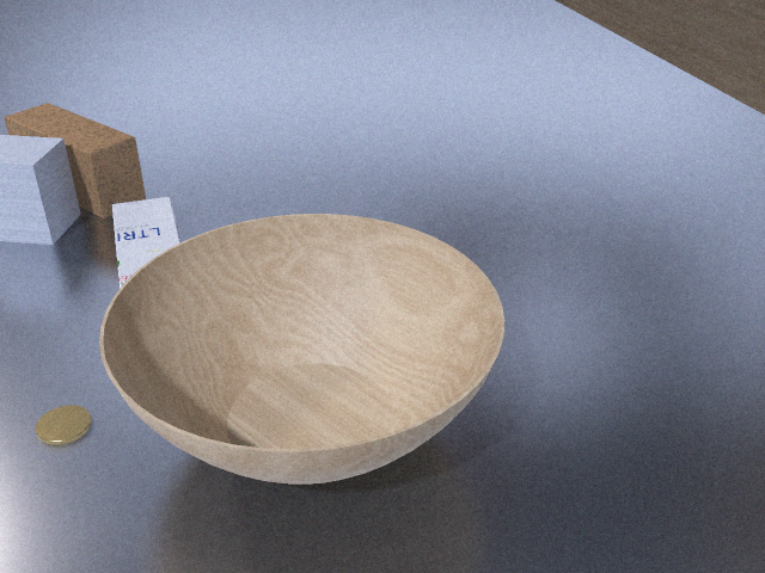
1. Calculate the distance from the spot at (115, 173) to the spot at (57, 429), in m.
0.186m
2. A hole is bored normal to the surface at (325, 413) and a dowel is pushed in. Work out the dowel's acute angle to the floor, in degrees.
90°
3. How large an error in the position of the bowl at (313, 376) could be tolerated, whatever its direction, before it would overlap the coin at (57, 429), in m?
0.043m
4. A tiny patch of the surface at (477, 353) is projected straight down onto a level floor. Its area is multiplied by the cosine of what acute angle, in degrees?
59°
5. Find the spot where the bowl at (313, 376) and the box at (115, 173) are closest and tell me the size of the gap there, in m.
0.145m
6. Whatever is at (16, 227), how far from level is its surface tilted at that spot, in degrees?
90°
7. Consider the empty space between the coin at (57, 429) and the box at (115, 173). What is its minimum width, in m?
0.162m
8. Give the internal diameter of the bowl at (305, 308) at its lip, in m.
0.139m
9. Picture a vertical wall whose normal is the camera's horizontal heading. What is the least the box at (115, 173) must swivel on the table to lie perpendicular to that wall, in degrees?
53°
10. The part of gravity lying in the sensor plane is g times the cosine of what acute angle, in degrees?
34°
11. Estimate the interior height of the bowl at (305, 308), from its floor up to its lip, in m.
0.052m
